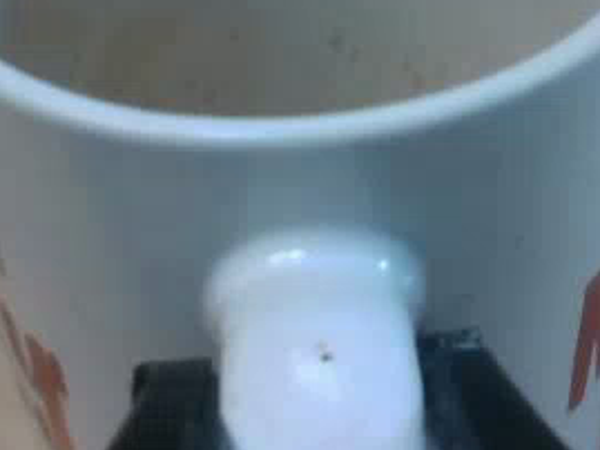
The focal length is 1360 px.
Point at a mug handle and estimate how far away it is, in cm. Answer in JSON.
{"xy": [311, 310], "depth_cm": 11.0}
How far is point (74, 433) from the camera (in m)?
0.149
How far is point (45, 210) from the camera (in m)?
0.127
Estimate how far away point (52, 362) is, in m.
0.145
